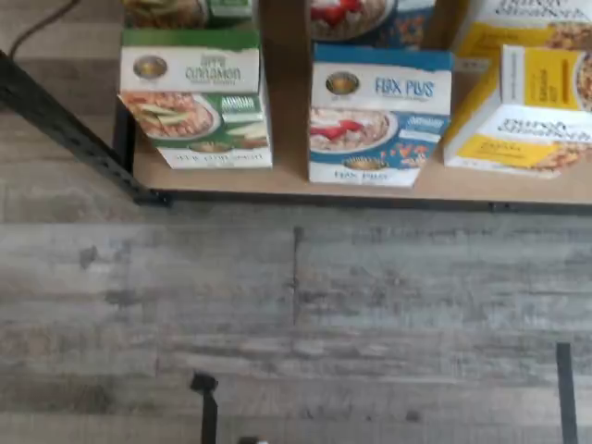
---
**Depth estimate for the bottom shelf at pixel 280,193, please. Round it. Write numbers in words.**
twenty-seven inches

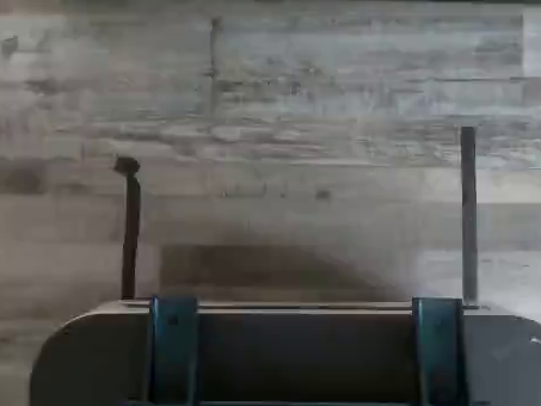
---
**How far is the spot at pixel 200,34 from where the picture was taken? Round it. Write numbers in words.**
thirty-nine inches

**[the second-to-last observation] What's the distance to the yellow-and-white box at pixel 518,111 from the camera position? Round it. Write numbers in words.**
twenty inches

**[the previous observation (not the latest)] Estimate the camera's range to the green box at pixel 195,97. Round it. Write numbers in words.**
nineteen inches

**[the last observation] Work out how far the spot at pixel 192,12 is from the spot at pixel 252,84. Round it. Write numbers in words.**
five inches

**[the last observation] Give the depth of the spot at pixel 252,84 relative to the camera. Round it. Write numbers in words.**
thirty-nine inches

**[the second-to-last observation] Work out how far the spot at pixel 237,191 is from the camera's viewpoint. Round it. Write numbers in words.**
twenty-seven inches

